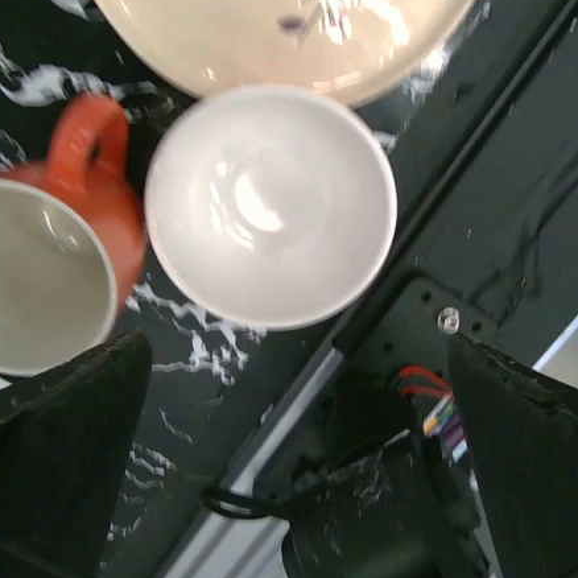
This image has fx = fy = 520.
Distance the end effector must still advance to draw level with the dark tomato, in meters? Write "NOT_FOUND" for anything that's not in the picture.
NOT_FOUND
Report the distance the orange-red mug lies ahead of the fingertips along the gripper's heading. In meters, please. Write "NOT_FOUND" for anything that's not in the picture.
0.081 meters.
